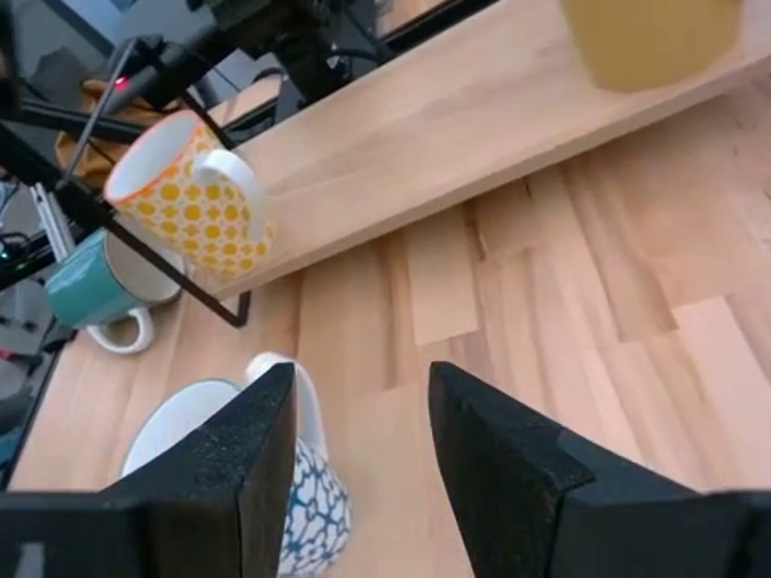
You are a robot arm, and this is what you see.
remaining end effector advance to the white handle at [217, 162]?
Options: 0.234 metres | 0.131 metres | 0.419 metres | 0.073 metres
-> 0.234 metres
remaining end effector advance to the mug at [182, 183]?
Options: 0.235 metres | 0.513 metres | 0.049 metres | 0.107 metres
-> 0.235 metres
Which way is the mug at [182, 183] from the fingertips, left or right, and how far?
Options: 0.097 metres right | 0.097 metres left
-> 0.097 metres left
I need to center on the white handle at [217, 162]. Shift left or right?
Options: left | right
-> left
